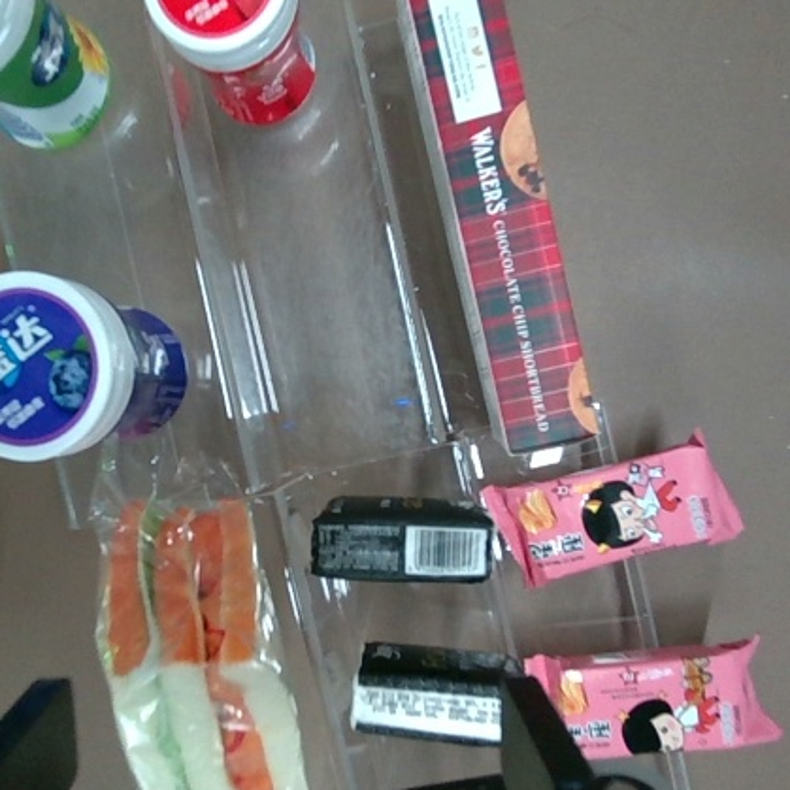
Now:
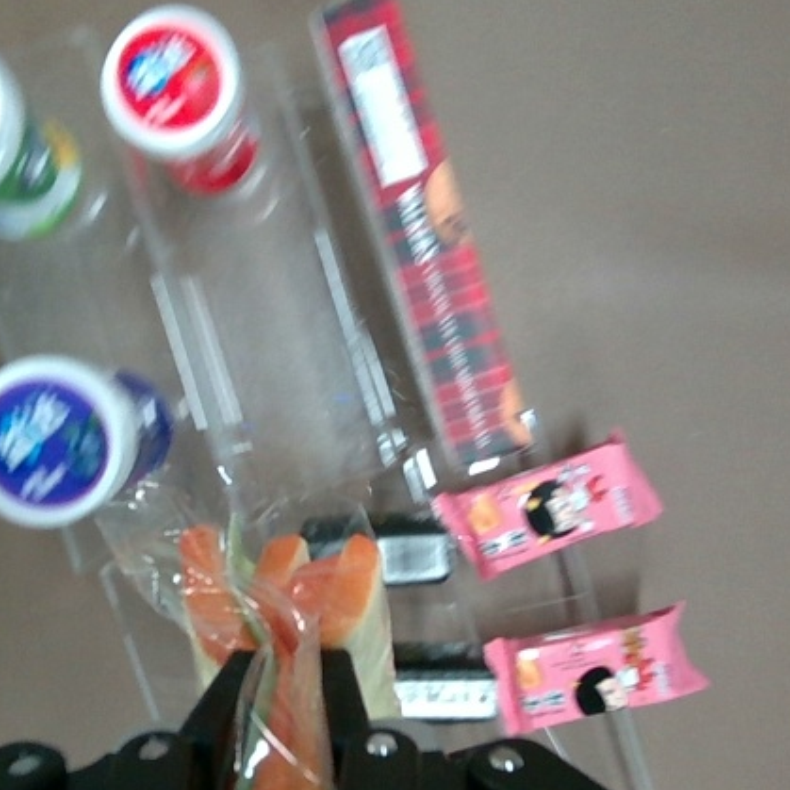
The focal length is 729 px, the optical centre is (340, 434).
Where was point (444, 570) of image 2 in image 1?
[482, 568]
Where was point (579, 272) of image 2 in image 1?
[669, 252]
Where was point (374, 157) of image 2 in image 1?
[446, 91]
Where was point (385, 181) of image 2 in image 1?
[456, 120]
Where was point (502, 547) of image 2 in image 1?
[554, 552]
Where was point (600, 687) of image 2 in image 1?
[655, 723]
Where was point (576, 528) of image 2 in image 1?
[642, 539]
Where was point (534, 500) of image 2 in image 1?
[595, 502]
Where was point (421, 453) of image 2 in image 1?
[472, 440]
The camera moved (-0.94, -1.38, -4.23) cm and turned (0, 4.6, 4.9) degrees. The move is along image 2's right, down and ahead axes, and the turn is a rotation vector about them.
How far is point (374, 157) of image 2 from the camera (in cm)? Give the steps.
Same point in image 1: (446, 91)
Lens distortion: small
Corrected for the turn = (446, 91) rotated by (0, -4.6, -4.9) degrees = (357, 88)
Parallax in y = 88 - 157 = -69 px
Pixels from centre = 88 - 434 = -346 px
Depth = (focal length × move down - pixels from centre × move ahead) / parallax = (729 × (-1.38) - (-346) × (-4.23)) / (-69) = (-1006.02 - 1463.58) / (-69) = -2469.6 / (-69) = 35.8 cm
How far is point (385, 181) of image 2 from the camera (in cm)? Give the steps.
Same point in image 1: (456, 120)
Lens distortion: small
Corrected for the turn = (456, 120) rotated by (0, -4.6, -4.9) degrees = (370, 116)
Parallax in y = 116 - 181 = -65 px
Pixels from centre = 116 - 434 = -318 px
Depth = (focal length × move down - pixels from centre × move ahead) / parallax = (729 × (-1.38) - (-318) × (-4.23)) / (-65) = (-1006.02 - 1345.14) / (-65) = -2351.16 / (-65) = 36.2 cm
